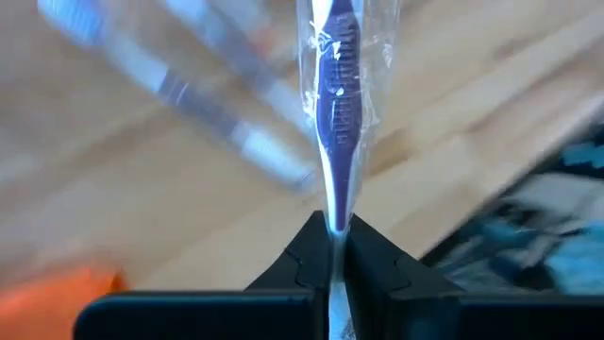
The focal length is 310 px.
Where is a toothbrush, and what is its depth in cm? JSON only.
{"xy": [219, 34], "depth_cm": 18.7}
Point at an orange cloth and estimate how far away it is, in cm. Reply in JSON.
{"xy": [42, 303], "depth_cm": 16.6}
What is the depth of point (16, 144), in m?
0.16
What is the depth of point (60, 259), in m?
0.18
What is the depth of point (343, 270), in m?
0.09
